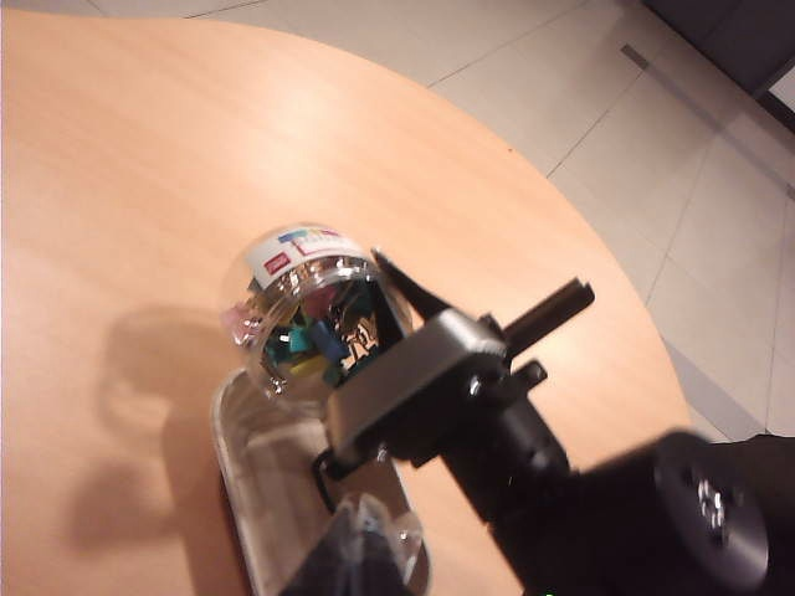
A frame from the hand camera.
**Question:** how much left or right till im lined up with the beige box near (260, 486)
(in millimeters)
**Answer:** 94 millimeters to the left.

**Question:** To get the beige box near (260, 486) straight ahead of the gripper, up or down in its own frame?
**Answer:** Down.

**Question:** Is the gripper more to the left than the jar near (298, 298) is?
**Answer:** No.

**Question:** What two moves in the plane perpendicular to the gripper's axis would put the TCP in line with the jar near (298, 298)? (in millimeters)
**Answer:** 51 millimeters to the left, 65 millimeters down.

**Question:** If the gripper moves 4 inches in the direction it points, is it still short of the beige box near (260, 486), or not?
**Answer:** Yes.

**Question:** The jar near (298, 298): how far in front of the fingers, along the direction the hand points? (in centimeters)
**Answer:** 19.6 centimeters.

